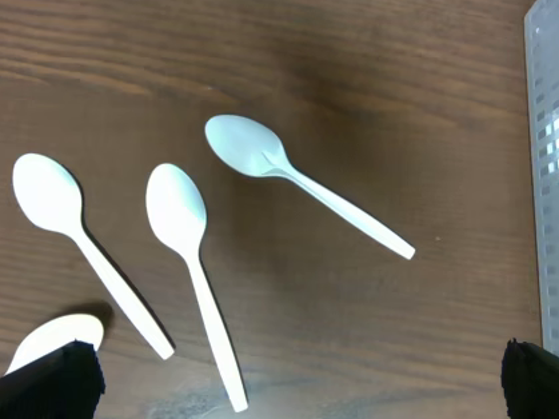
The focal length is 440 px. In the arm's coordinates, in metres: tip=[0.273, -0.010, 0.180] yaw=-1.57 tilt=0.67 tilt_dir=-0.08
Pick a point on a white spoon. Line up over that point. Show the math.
White spoon: pixel (244, 143)
Where the gripper would land: (274, 326)
Offset right in the picture ≈ -0.023 m
Offset up in the picture ≈ 0.123 m
Picture right, in the arm's axes = (cos(yaw), sin(yaw)) = (cos(-1.57), sin(-1.57)) = (0.001, -1.000)
Picture up, in the arm's axes = (-sin(yaw), cos(yaw)) = (1.000, 0.001)
Move = offset right * picture right + offset up * picture up = -0.023 * (0.001, -1.000) + 0.123 * (1.000, 0.001) = (0.123, 0.023) m
Goal = tip + move = (0.273, -0.010) + (0.123, 0.023) = (0.396, 0.013) m
Length of the move = sqrt(0.123^2 + 0.023^2) = 0.125 m
Lined up before the move (within 0.02 m)? 0.125 >= 0.02, so no
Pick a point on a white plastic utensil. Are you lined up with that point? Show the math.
White plastic utensil: pixel (72, 327)
Where the gripper would land: (274, 326)
Offset right in the picture ≈ -0.125 m
Offset up in the picture ≈ -0.001 m
Picture right, in the arm's axes = (cos(yaw), sin(yaw)) = (cos(-1.57), sin(-1.57)) = (0.001, -1.000)
Picture up, in the arm's axes = (-sin(yaw), cos(yaw)) = (1.000, 0.001)
Move = offset right * picture right + offset up * picture up = -0.125 * (0.001, -1.000) + (-0.001) * (1.000, 0.001) = (-0.001, 0.125) m
Goal = tip + move = (0.273, -0.010) + (-0.001, 0.125) = (0.272, 0.115) m
Length of the move = sqrt((-0.001)^2 + 0.125^2) = 0.125 m
Lined up (within 0.02 m)? 0.125 >= 0.02, so no
